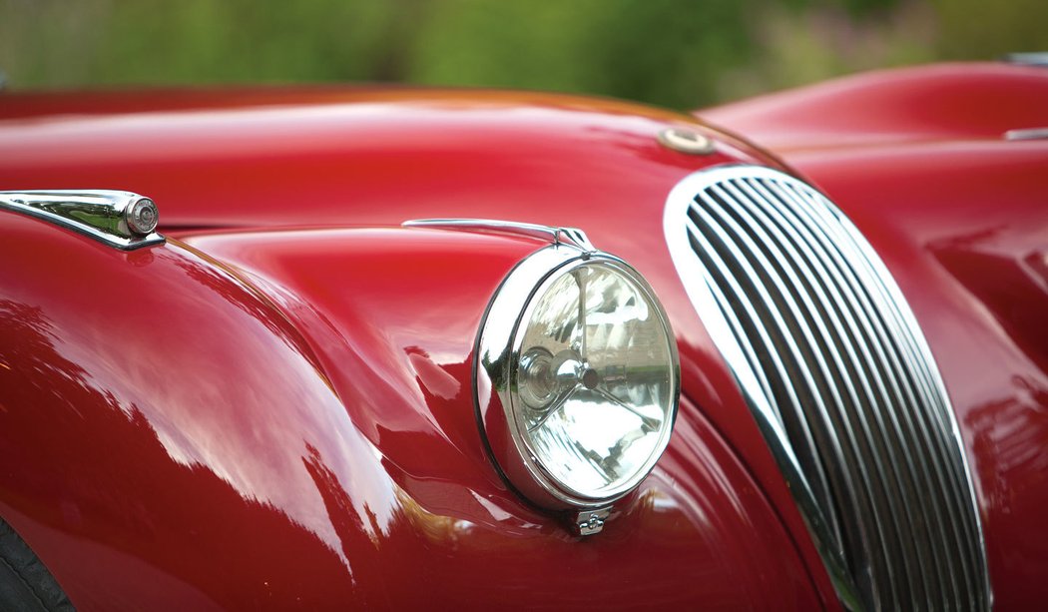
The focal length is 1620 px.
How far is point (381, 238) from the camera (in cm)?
134.8
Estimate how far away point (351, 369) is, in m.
1.23
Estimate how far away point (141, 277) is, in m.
1.19
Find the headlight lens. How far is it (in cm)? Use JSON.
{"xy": [580, 378], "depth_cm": 122.9}
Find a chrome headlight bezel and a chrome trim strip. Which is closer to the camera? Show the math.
Chrome headlight bezel: pixel (507, 360), depth ≈ 120.8 cm
Chrome trim strip: pixel (510, 228), depth ≈ 136.8 cm
Comparison: 120.8 < 136.8
Closer: chrome headlight bezel
